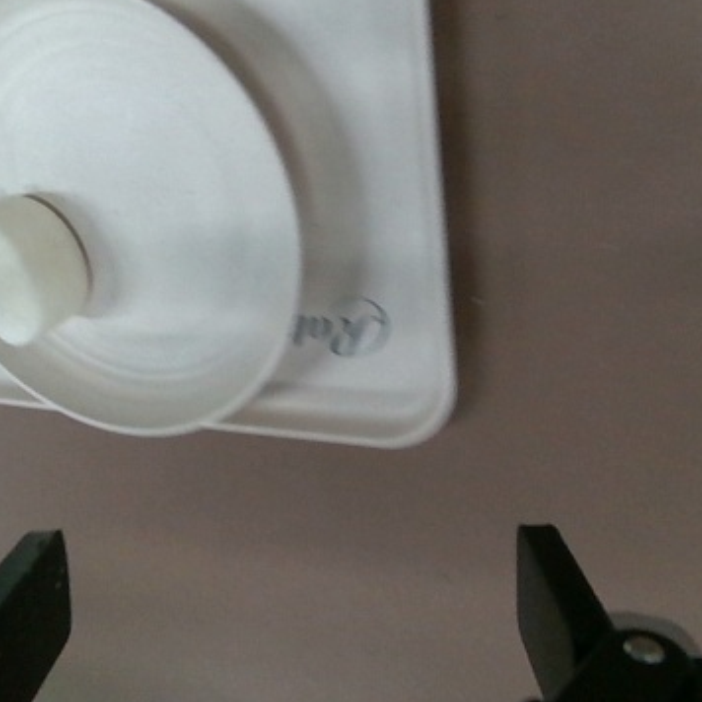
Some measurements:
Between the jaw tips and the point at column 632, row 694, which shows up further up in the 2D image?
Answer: In the 2D image, the jaw tips appear further up.
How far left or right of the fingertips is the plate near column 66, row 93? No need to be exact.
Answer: 11 cm to the left, more or less.
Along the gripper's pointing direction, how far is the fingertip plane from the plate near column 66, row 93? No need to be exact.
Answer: Close to 18 cm.
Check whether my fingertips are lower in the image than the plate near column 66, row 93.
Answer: Yes.
